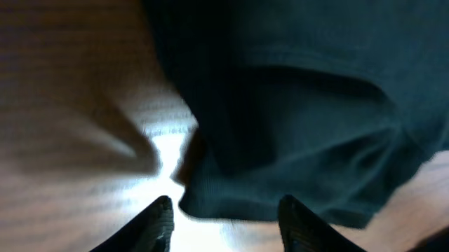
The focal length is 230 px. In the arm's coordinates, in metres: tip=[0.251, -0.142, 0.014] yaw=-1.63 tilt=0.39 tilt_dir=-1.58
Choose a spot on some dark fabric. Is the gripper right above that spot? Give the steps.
Dark fabric: at (309, 78)
Going straight down, the gripper lands at: (207, 177)
Offset right in the picture ≈ 0.055 m
Offset up in the picture ≈ 0.044 m
Picture right, in the arm's axes = (cos(yaw), sin(yaw)) = (cos(-1.63), sin(-1.63)) = (-0.059, -0.998)
Picture up, in the arm's axes = (-sin(yaw), cos(yaw)) = (0.998, -0.059)
Move = offset right × picture right + offset up × picture up = 0.055 × (-0.059, -0.998) + 0.044 × (0.998, -0.059) = (0.041, -0.057) m
Target = tip + move = (0.251, -0.142) + (0.041, -0.057) = (0.292, -0.199) m
Length of the move = √(0.041² + (-0.057)²) = 0.070 m
Lined up (within 0.02 m)? 0.070 ≥ 0.02, so no
